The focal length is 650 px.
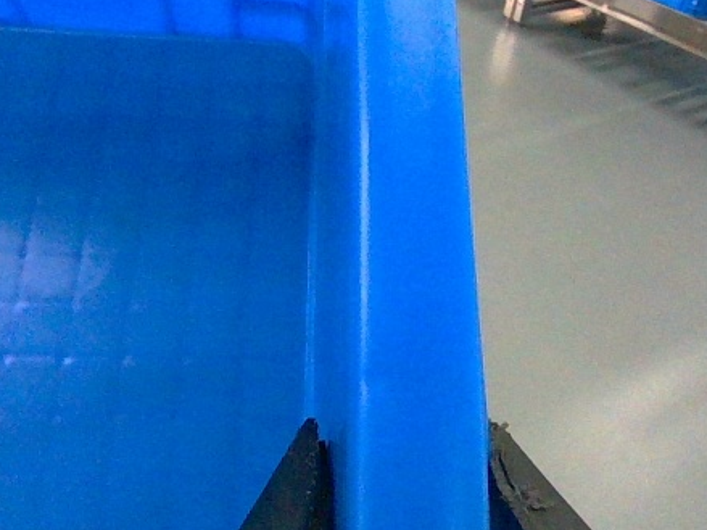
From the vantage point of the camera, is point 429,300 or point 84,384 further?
point 84,384

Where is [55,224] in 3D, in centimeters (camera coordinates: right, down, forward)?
(-11.4, -1.5, 24.5)

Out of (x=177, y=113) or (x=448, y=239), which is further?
(x=177, y=113)

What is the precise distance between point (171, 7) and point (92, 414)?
0.166 m

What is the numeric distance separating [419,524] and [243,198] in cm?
20.0

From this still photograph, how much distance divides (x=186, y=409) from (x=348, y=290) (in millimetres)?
155

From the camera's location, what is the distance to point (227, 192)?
25.6cm

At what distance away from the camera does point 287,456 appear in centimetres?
8.4

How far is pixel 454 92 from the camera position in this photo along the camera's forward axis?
0.092 metres

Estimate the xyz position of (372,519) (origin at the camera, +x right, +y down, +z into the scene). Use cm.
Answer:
(0.2, 2.8, 7.0)

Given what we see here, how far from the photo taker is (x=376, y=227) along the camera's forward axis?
3.21 inches

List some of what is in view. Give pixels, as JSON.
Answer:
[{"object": "metal shelf rack", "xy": [672, 13]}]

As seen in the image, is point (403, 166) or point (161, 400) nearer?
point (403, 166)

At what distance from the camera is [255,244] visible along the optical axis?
24.8 centimetres

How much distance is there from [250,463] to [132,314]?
0.070 meters

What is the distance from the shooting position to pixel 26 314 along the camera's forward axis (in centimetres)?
23.1

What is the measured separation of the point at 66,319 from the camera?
0.230 meters

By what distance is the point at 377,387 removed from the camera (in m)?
0.075
